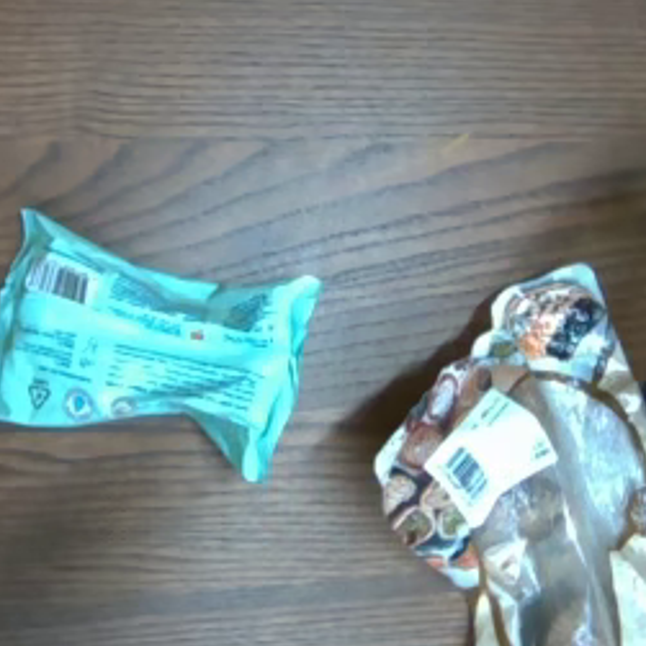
Input: Answer down or up: on screen, which way is the white barcode label @ x=495, y=451 from the teal packet @ x=122, y=343?
Output: Down
Input: which way does the white barcode label @ x=495, y=451 need to move to get to the teal packet @ x=122, y=343? left or right?
Output: Left
Input: Is the width of the white barcode label @ x=495, y=451 too great for fingers that open to 1 inch?
Output: Yes
